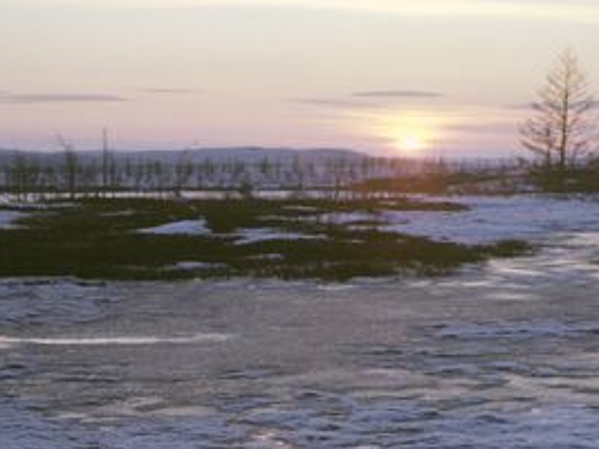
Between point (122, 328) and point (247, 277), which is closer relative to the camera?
point (122, 328)

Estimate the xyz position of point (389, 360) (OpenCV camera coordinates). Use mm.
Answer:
(1069, 1618, 12833)

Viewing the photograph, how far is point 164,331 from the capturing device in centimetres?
1503

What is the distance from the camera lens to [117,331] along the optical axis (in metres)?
15.1

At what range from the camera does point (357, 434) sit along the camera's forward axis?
30.1ft

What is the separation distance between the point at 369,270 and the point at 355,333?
27.5 feet

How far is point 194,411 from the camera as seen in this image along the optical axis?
1004 cm

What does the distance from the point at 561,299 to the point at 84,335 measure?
8474 mm

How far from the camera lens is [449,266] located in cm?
2473

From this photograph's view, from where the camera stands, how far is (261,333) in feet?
48.6

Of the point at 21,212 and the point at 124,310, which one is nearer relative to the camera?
the point at 124,310

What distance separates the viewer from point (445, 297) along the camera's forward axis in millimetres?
18984

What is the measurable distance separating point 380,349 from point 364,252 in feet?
44.8

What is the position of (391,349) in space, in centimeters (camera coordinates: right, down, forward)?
(116, 157, 1362)

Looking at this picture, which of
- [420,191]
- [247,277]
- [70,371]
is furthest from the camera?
[420,191]

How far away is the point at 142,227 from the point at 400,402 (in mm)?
24700

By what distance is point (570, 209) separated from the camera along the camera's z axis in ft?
164

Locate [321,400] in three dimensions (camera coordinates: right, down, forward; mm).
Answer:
(219, 1720, 10505)

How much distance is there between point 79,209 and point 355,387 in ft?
114

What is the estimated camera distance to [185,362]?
12598 millimetres

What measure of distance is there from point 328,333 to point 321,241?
14.5 metres

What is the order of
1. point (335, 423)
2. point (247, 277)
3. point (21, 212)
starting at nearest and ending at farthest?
1. point (335, 423)
2. point (247, 277)
3. point (21, 212)

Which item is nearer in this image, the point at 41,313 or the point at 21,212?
the point at 41,313
